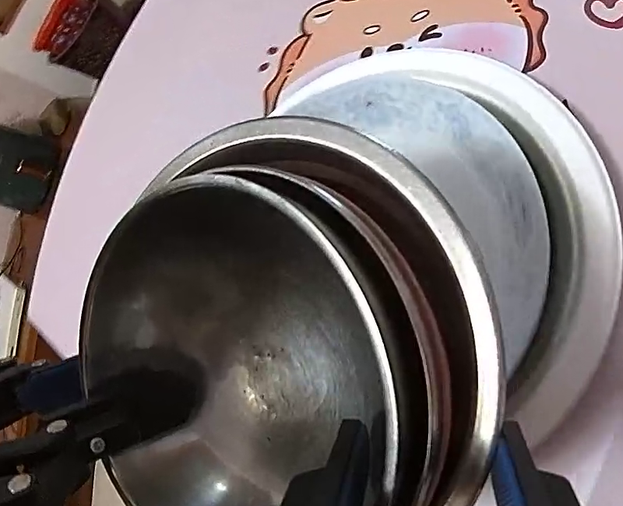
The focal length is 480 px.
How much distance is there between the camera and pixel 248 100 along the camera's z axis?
0.323 meters

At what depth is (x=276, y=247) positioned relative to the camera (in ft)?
0.428

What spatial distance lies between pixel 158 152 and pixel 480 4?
260 mm

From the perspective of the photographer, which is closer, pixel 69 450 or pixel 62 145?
pixel 69 450

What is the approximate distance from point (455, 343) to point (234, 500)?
89 millimetres

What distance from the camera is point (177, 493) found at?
141 millimetres

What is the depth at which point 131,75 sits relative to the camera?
44.1 centimetres

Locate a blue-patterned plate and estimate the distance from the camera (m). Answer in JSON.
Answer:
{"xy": [473, 147], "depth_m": 0.194}

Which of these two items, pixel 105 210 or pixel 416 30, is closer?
pixel 416 30

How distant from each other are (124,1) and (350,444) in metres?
1.769

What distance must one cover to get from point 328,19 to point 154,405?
0.883 feet

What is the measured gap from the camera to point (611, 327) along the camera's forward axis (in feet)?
0.503

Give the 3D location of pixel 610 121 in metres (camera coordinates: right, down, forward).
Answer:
(0.137, -0.068, 0.187)

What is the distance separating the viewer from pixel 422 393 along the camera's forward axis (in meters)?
0.104

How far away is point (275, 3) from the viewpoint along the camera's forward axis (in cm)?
34.2

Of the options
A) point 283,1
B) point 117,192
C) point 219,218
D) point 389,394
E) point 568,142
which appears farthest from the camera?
point 117,192

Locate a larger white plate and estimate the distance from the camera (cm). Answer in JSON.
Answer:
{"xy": [591, 209], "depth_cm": 16.7}

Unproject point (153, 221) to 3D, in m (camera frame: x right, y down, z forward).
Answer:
(-0.048, -0.010, 0.138)

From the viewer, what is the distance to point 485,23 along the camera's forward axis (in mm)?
237
